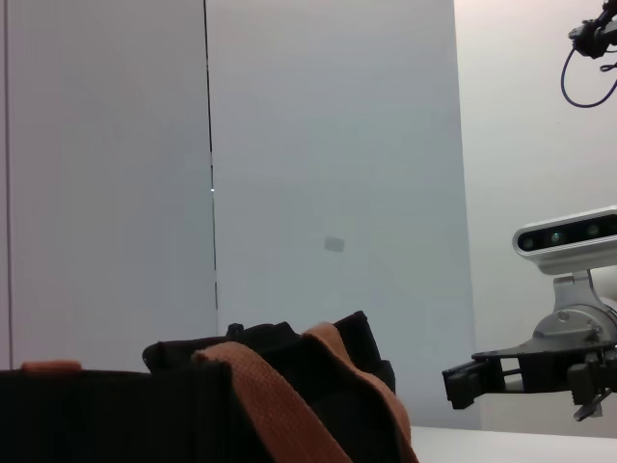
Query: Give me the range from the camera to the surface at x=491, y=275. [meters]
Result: 1.753 m
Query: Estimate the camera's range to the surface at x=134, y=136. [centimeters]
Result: 73.9 cm
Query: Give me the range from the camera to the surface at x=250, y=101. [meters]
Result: 0.886 m
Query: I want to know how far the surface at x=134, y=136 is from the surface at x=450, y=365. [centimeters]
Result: 51.7 cm
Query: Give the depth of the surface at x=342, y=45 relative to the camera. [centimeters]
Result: 85.4 cm
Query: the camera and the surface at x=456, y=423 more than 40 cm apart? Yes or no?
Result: yes
